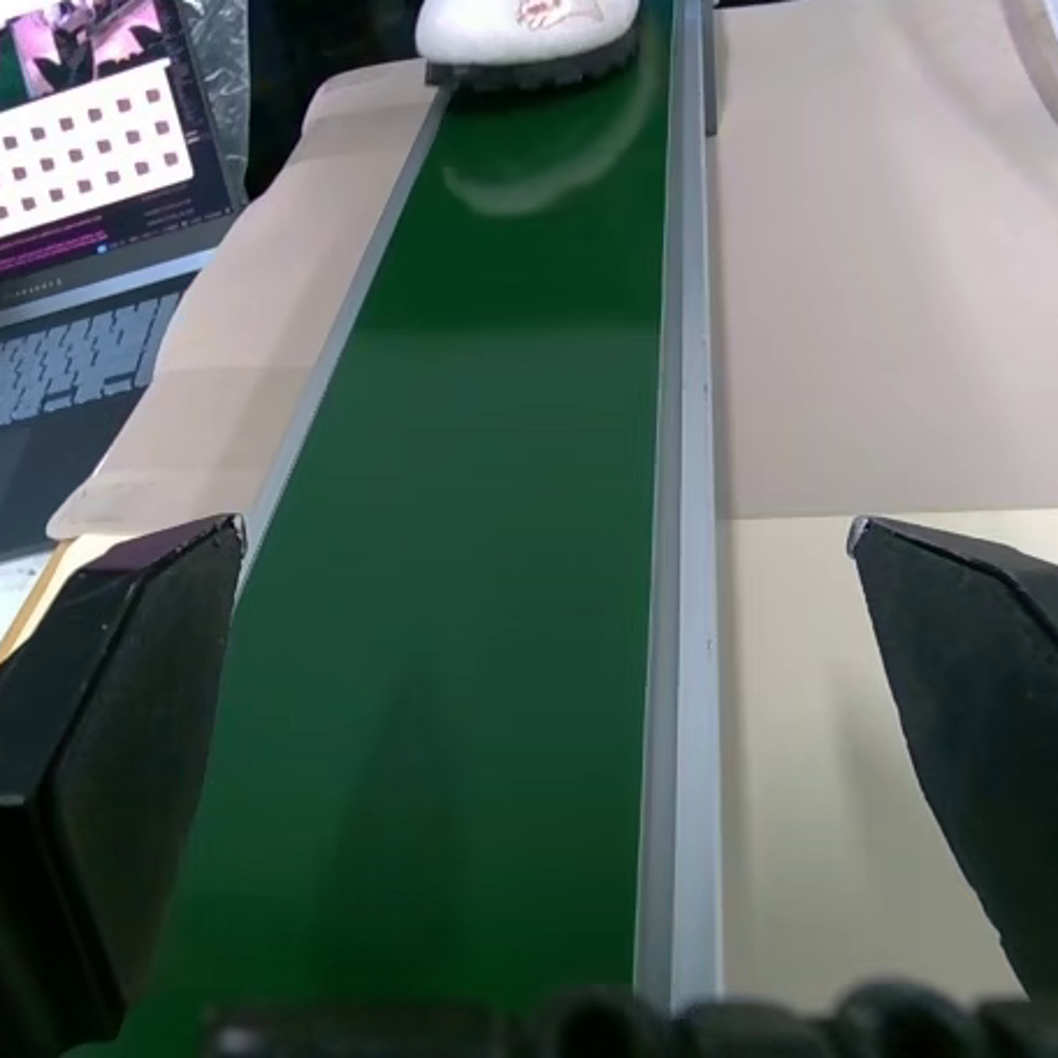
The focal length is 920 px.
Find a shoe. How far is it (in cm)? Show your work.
Position in the image: (518, 15)
Edge pixels: (418, 17), (636, 17)
Size in pixels = 636 - 418 = 218 px
True size ≈ 7.8 cm
Depth = focal length * true size / size in pixels = 920 * 7.8 / 218 = 32.9 cm
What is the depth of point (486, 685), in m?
0.147
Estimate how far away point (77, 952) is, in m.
0.065
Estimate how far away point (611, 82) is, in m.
0.314
